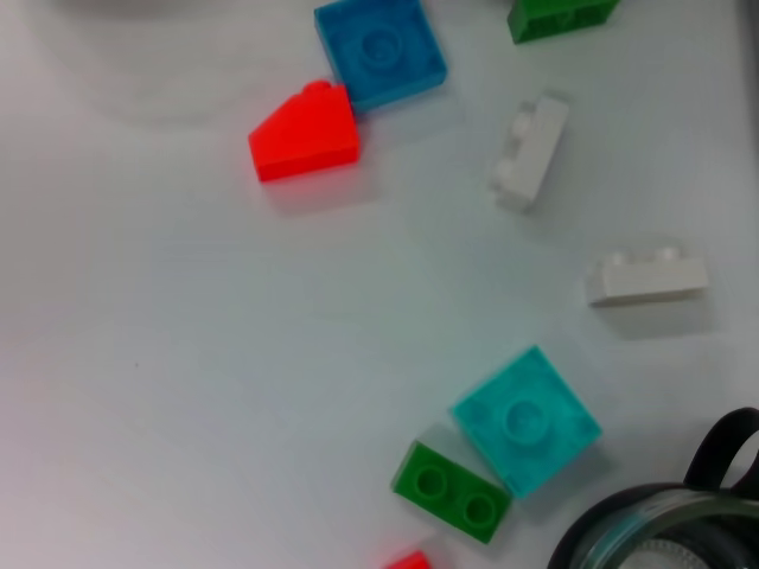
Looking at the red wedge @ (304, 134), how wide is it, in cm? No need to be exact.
About 3 cm.
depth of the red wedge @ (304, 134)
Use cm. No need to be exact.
About 22 cm.
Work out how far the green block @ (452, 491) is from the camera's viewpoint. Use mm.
About 207 mm.
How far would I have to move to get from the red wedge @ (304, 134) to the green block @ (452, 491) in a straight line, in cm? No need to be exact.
About 11 cm.
